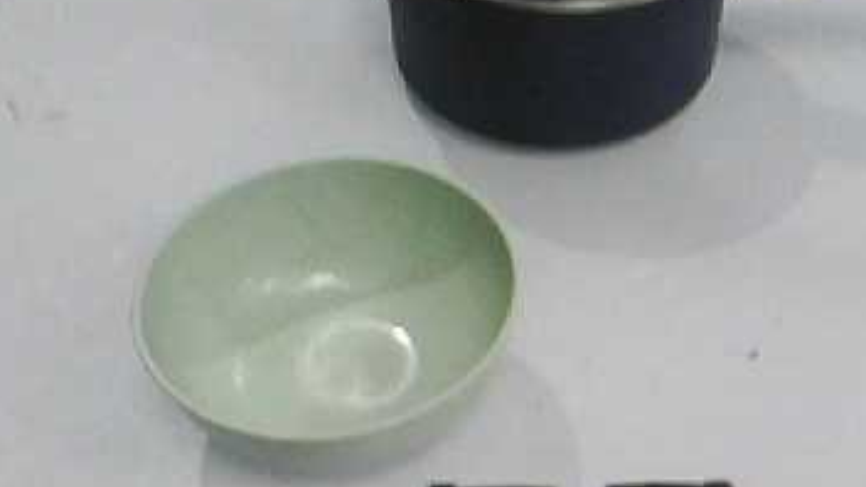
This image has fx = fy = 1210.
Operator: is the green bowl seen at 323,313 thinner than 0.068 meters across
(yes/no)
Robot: No.
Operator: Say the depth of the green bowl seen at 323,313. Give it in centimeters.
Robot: 49.5
